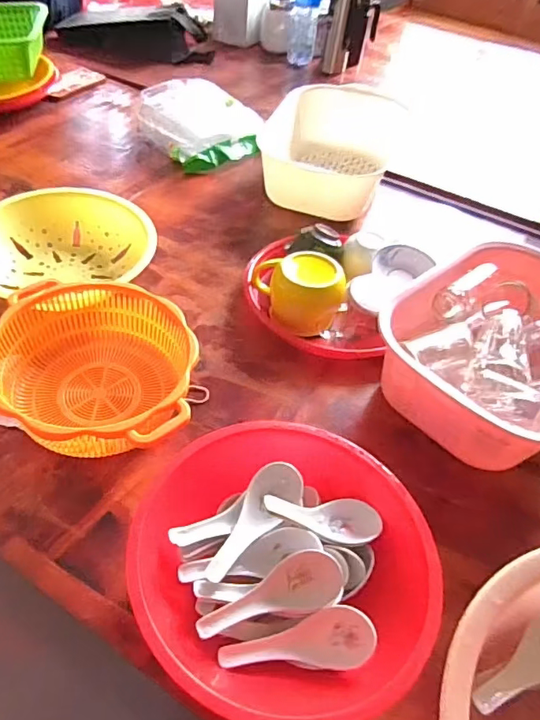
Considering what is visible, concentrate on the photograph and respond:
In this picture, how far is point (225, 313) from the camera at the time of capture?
0.709 meters

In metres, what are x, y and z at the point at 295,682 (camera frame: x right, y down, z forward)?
(0.020, 0.258, 0.392)

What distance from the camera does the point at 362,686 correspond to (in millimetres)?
380

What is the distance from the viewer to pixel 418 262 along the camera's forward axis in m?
0.710

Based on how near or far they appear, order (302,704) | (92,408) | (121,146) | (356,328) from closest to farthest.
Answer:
(302,704), (92,408), (356,328), (121,146)

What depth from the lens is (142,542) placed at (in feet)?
1.328

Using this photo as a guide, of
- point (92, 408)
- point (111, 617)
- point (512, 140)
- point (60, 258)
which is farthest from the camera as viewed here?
point (512, 140)

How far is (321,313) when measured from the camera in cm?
65.4

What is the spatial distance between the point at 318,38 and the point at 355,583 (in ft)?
4.162

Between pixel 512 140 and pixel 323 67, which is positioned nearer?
pixel 323 67

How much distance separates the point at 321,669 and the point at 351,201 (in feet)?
2.203

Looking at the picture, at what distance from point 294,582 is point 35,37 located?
1151 mm

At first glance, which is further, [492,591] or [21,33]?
[21,33]

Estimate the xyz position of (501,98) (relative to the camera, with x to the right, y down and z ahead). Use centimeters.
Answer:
(74.2, -83.8, 178.7)

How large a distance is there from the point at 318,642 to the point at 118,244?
60.5 cm

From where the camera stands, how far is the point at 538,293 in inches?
26.29

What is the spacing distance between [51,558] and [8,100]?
987mm

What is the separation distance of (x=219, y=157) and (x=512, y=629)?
85.0 centimetres

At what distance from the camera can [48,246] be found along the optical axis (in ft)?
2.482

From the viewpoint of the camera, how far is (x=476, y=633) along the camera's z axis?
35.8 cm

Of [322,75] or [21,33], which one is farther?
[322,75]

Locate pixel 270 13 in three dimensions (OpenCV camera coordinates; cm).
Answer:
(-0.6, -84.4, 131.6)

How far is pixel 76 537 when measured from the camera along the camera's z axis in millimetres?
468
